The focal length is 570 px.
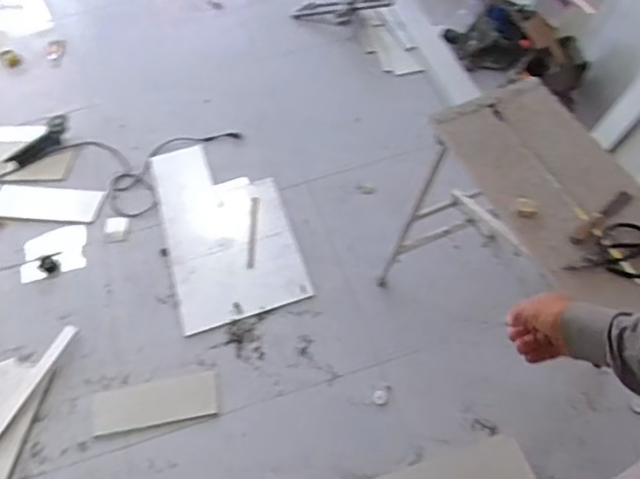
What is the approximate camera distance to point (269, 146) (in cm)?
209.7

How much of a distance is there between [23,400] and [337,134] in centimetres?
133.0

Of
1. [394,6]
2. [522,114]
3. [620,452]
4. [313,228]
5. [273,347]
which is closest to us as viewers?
[522,114]

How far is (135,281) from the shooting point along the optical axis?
1888 mm

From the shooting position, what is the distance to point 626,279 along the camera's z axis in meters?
0.900

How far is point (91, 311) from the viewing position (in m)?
1.860

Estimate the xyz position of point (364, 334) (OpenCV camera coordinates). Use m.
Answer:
(0.133, 0.284, 1.697)

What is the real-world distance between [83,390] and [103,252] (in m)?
0.485

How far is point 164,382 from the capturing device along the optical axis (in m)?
1.683

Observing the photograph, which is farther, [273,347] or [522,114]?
[273,347]

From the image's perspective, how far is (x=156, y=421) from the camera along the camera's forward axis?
5.308 ft

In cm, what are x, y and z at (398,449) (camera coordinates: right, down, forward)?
(20.4, 54.9, 148.1)

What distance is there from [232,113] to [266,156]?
249 millimetres

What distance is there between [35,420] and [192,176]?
0.958 metres

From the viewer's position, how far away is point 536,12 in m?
1.801

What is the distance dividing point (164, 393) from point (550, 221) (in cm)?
119.4

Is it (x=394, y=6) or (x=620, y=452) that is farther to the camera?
(x=394, y=6)

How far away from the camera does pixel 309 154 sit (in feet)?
6.696

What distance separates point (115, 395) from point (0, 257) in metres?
0.715

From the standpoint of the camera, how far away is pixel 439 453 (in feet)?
4.780

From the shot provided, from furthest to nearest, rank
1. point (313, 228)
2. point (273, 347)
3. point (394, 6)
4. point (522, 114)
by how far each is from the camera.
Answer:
1. point (394, 6)
2. point (313, 228)
3. point (273, 347)
4. point (522, 114)

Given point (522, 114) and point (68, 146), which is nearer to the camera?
point (522, 114)

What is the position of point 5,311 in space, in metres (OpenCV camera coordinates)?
(-1.031, 0.235, 1.862)
